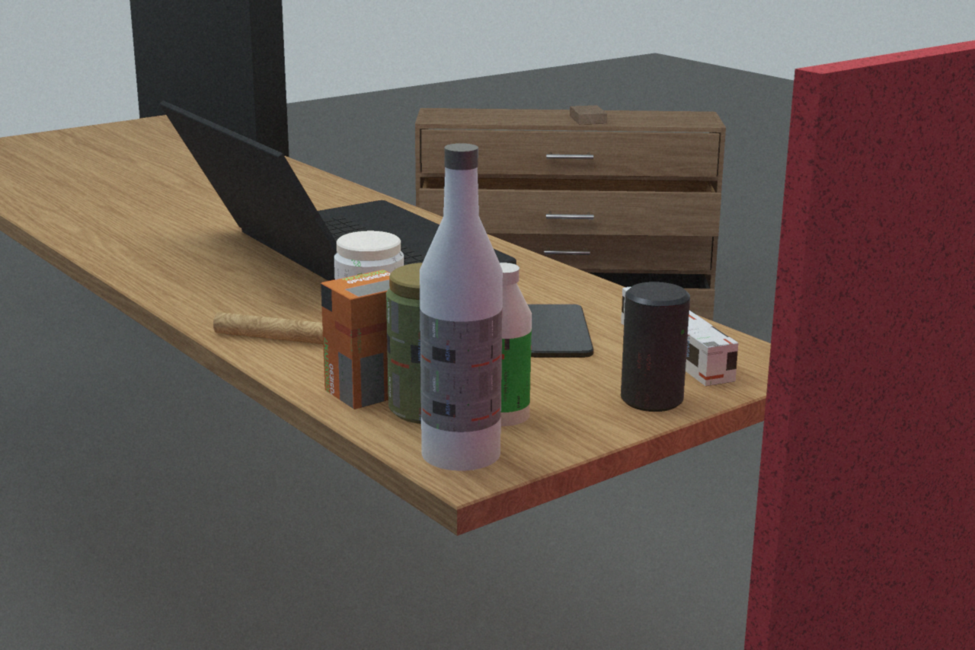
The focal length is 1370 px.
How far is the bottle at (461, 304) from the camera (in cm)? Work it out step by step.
Actual size ≈ 30.6 cm
Edge pixels: (461, 143), (461, 469)
Size in the image = 469 - 143 = 326 px
Depth = focal length * actual size / size in the image = 1370 * 30.6 / 326 = 128.6 cm
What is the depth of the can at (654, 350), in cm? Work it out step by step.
Actual size ≈ 13.2 cm
Edge pixels: (652, 411), (658, 283)
Size in the image = sqrt((658 - 652)^2 + (411 - 283)^2) = 128 px
Depth = focal length * actual size / size in the image = 1370 * 13.2 / 128 = 141.3 cm
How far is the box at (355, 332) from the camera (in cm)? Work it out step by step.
Actual size ≈ 13.8 cm
Edge pixels: (355, 275), (355, 409)
Size in the image = 409 - 275 = 134 px
Depth = focal length * actual size / size in the image = 1370 * 13.8 / 134 = 141.1 cm
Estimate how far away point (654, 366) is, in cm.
139.4
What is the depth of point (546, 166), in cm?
324.9
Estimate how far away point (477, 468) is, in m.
1.291
